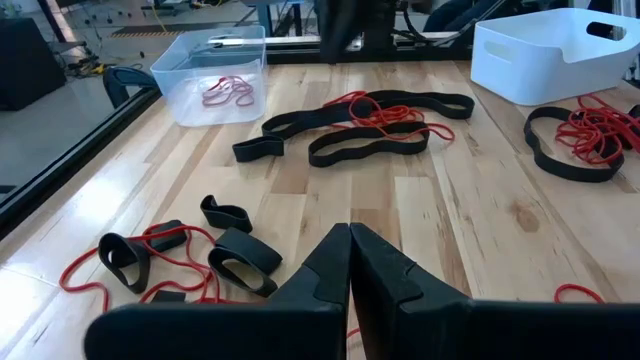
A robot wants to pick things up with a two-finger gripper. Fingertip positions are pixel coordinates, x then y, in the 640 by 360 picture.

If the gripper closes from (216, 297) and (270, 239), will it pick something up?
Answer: Yes

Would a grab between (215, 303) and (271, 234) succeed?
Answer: Yes

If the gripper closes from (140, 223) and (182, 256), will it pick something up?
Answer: Yes

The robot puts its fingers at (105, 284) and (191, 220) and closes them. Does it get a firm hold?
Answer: Yes

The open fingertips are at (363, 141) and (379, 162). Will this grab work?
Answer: Yes

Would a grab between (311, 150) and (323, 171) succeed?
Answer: No

